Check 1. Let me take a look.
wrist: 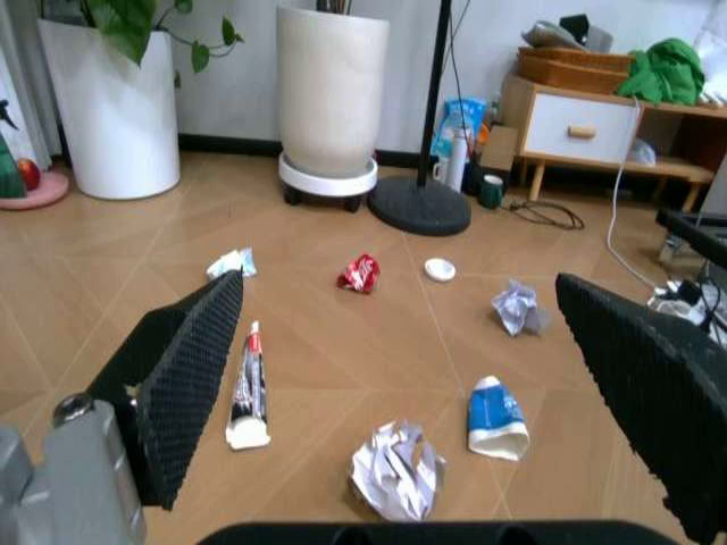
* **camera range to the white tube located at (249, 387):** 0.68 m
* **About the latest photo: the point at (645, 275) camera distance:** 1.28 m
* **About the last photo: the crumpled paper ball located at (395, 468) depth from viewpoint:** 0.55 m
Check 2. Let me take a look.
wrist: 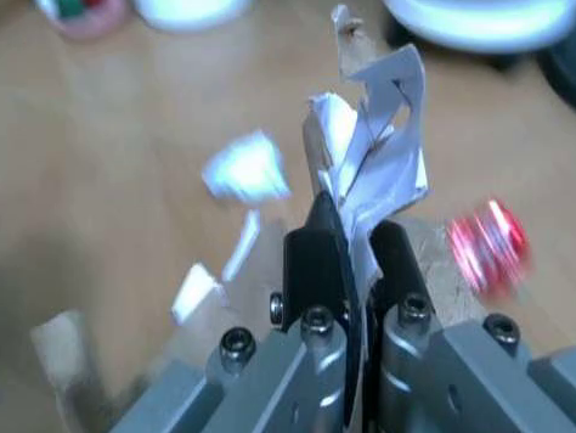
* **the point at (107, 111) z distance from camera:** 0.88 m
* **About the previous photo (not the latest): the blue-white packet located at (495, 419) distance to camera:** 0.69 m
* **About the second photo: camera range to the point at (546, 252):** 0.53 m
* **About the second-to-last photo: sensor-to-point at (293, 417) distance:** 0.70 m
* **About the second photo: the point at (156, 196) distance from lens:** 0.69 m
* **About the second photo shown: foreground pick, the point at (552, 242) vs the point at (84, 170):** the point at (552, 242)
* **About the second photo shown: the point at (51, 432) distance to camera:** 0.46 m
